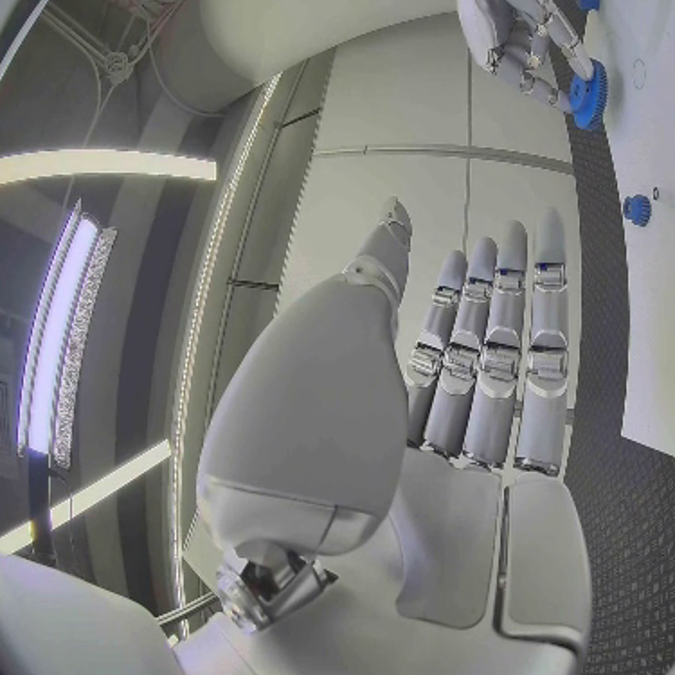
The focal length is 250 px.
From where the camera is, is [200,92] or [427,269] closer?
[427,269]

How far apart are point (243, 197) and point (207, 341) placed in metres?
0.876

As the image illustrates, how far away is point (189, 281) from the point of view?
1.332m

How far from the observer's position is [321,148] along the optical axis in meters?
1.168

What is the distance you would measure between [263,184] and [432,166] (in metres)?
1.379

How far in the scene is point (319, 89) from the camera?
1606 mm

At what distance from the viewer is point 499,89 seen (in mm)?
714

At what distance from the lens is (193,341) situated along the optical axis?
137.9 cm

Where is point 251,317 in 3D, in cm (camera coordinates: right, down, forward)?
(-60.5, -10.3, 167.1)

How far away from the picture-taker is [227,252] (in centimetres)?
163.5

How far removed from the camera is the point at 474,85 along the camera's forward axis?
2.535 ft

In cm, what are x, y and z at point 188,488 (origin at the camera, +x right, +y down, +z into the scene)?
(-104.5, 84.1, 144.4)

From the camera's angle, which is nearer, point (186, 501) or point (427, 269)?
point (427, 269)

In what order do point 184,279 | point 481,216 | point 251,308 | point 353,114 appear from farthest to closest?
1. point 251,308
2. point 184,279
3. point 353,114
4. point 481,216

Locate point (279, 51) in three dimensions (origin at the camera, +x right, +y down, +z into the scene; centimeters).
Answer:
(-41.6, -137.7, 107.9)

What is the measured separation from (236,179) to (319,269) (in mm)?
901

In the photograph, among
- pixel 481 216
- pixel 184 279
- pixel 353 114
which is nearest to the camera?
pixel 481 216

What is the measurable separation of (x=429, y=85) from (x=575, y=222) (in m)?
0.854

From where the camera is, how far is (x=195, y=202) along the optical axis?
141.5cm

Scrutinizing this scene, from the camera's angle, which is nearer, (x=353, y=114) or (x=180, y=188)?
(x=353, y=114)

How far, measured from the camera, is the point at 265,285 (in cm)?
163.2

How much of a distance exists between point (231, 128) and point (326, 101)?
0.763m

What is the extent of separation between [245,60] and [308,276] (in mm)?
1243
